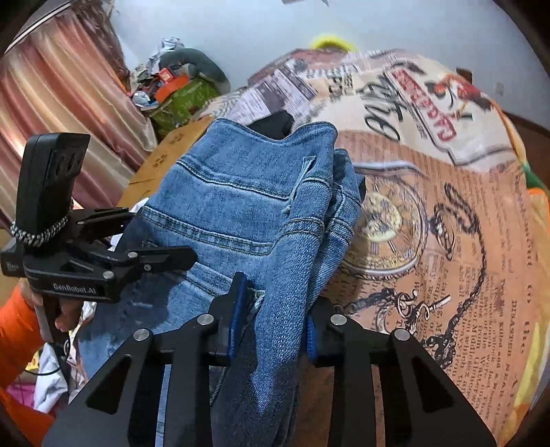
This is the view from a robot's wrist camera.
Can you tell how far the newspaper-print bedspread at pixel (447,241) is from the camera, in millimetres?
166 mm

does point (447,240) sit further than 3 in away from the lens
yes

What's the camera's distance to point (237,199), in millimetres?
154 mm

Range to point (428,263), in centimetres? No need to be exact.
16 cm

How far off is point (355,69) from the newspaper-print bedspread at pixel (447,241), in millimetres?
509 mm

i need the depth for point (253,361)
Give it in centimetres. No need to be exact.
9 cm

